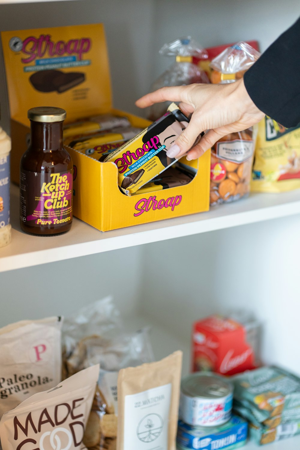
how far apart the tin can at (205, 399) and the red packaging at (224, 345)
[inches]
5.9

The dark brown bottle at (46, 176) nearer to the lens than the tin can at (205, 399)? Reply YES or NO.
YES

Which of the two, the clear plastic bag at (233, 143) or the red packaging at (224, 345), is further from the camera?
red packaging

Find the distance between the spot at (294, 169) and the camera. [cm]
123.1

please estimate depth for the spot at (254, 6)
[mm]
1254

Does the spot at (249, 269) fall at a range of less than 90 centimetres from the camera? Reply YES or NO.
NO

